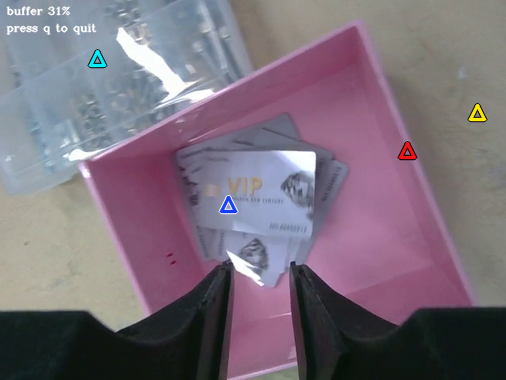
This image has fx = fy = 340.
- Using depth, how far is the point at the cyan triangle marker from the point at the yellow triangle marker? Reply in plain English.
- A straight line from the point at the cyan triangle marker to the point at the yellow triangle marker would be 249mm long.
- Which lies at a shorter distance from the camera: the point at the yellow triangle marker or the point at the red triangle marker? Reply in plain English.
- Weighing the point at the yellow triangle marker against the point at the red triangle marker for camera distance, the nearer is the point at the red triangle marker.
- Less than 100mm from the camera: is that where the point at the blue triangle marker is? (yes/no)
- no
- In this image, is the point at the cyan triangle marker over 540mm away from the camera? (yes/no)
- no
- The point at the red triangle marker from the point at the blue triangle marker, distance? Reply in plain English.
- The direct distance between the point at the red triangle marker and the point at the blue triangle marker works out to 133mm.
